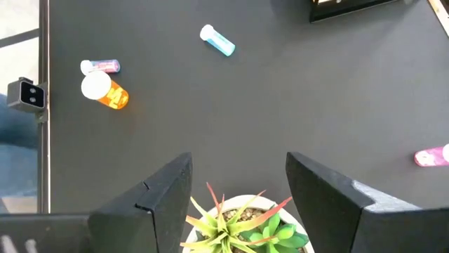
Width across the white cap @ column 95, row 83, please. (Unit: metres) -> Approximately 0.047 m.
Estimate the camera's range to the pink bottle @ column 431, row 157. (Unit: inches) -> That's 11.9 in.
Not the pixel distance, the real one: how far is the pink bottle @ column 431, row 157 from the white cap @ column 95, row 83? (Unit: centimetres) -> approx 49.7 cm
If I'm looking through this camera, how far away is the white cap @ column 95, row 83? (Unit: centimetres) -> Estimated at 35.5 cm.
